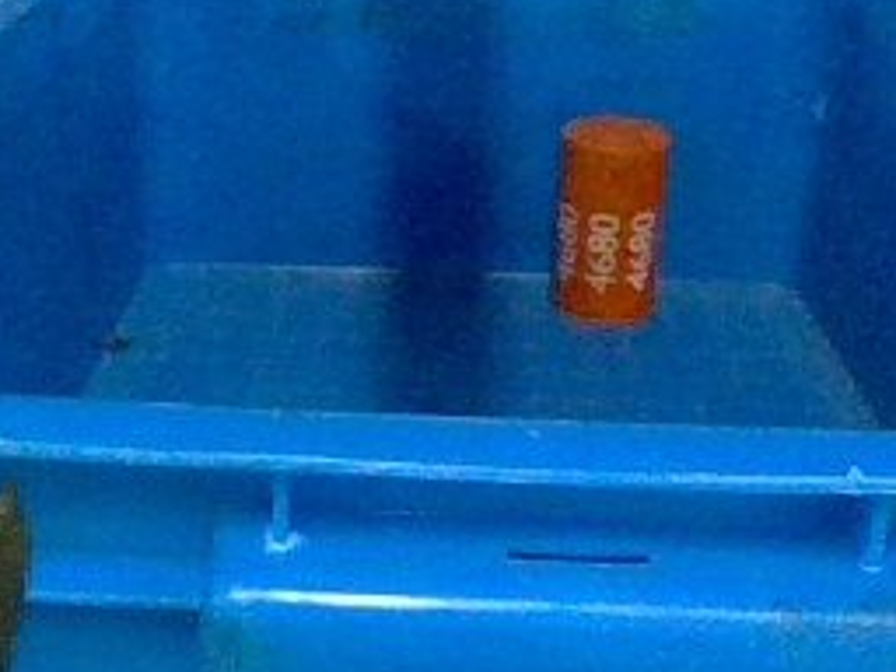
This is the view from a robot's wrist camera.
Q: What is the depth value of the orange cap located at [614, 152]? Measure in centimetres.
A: 56.5
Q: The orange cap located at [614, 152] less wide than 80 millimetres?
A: Yes
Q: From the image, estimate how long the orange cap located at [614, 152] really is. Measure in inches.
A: 3.3
